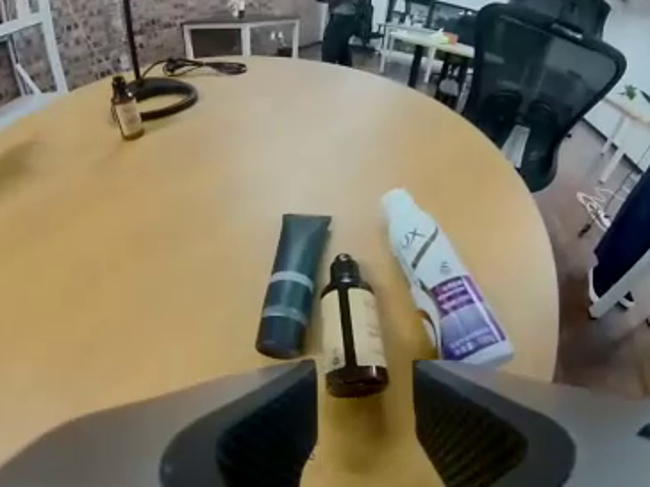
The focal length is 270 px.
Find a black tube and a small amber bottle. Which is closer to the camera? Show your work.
Black tube: at (291, 288), depth: about 14.7 cm
Small amber bottle: at (350, 329), depth: about 12.6 cm
Compare the depths: 12.6 < 14.7
Closer: small amber bottle
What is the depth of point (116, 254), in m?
0.164
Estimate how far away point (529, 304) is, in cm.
18.3
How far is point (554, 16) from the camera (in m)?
0.568
